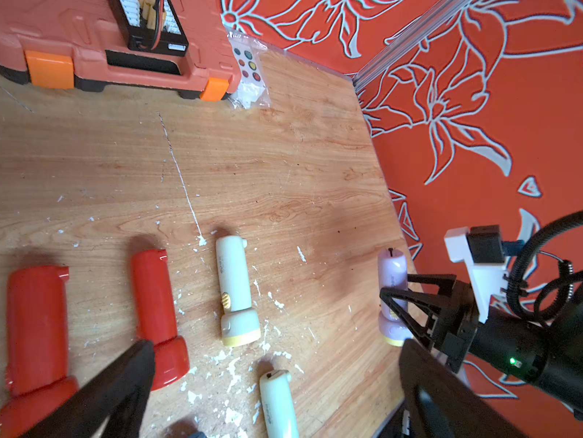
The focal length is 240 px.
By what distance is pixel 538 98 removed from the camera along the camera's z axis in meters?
0.53

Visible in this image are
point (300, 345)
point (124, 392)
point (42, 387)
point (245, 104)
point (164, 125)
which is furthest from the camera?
point (245, 104)

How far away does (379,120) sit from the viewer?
0.78m

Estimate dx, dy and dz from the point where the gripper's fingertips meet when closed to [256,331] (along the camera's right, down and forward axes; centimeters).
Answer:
(-3.5, 7.4, 19.1)

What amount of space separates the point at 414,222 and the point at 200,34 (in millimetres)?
679

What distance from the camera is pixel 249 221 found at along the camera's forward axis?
0.37m

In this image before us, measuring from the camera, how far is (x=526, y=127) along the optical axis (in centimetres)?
55.0

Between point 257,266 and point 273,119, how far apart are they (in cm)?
26.9

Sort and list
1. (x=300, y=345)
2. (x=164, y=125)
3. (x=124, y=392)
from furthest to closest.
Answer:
(x=300, y=345)
(x=164, y=125)
(x=124, y=392)

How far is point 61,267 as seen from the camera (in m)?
0.20

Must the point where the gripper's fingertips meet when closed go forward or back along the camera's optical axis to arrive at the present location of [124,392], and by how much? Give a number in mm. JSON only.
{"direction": "back", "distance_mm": 19}

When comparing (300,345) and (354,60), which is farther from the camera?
(354,60)

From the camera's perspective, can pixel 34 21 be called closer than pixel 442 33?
Yes

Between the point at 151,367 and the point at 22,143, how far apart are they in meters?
0.28

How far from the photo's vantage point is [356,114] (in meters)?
0.70

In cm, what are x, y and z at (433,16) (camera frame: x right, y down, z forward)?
(35.9, -48.1, 63.3)

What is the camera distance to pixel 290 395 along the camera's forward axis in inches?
12.19

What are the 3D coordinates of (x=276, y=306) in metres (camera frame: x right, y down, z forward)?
(-0.024, 0.120, 0.366)

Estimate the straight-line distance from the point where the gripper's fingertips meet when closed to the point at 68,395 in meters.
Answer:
0.20

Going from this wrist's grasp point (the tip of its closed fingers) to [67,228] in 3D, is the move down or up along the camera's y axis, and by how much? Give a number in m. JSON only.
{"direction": "up", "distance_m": 0.039}

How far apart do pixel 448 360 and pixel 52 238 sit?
449 mm

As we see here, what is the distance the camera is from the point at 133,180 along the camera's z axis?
0.920 feet

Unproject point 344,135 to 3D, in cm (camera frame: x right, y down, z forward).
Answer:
(13.1, -19.7, 62.5)

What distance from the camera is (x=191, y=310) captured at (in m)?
0.29

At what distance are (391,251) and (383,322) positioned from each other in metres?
0.10

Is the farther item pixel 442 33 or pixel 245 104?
pixel 442 33

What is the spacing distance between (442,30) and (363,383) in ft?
2.58
